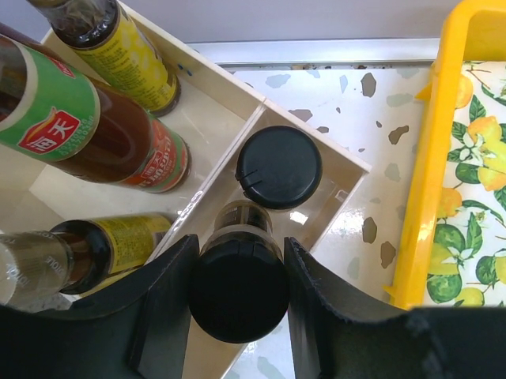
### Can you tell me the distance from the gripper's fingers to the pale wooden box at (231, 150)?
approx 6.3cm

### I'd like the distance from the camera to the black-capped brown spice jar at (237, 296).
Maybe 11.0cm.

